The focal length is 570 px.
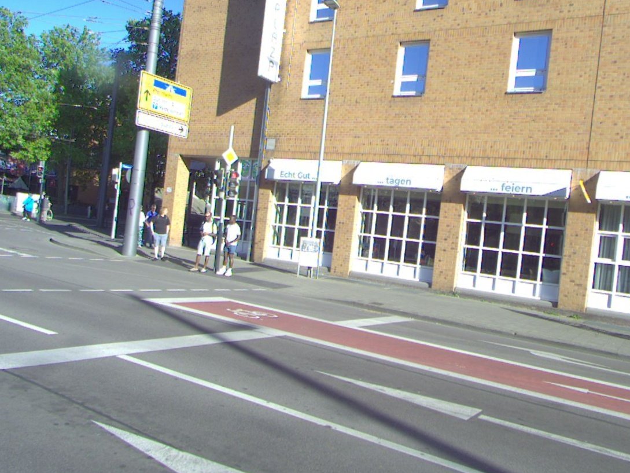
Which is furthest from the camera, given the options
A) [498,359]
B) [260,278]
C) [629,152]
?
[260,278]

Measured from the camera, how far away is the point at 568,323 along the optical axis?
45.5 feet

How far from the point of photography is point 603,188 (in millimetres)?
14807

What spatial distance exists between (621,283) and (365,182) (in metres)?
8.34

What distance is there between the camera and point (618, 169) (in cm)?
1499

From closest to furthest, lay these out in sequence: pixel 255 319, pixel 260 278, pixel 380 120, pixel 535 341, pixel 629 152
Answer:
pixel 255 319 → pixel 535 341 → pixel 629 152 → pixel 260 278 → pixel 380 120

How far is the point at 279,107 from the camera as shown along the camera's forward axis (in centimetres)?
2187

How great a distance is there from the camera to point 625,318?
48.3 ft

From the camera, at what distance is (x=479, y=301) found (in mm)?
16894

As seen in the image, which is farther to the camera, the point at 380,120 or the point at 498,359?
the point at 380,120

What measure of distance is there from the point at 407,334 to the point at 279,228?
12.6m

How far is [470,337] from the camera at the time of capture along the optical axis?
11.2 meters

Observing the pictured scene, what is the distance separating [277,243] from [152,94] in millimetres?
6863

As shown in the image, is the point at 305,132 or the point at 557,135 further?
the point at 305,132

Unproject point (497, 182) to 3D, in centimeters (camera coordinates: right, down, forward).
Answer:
(539, -153, 1650)

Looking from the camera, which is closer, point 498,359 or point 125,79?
point 498,359

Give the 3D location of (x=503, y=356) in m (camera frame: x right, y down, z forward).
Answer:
(3.17, 1.93, 9.37)

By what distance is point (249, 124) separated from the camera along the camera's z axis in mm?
22852

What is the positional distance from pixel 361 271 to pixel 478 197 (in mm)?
4649

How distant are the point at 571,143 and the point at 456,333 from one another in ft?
24.7

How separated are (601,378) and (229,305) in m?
6.72

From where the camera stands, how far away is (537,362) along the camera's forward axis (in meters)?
9.11

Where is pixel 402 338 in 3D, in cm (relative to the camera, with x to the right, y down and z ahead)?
(154, 172, 989)
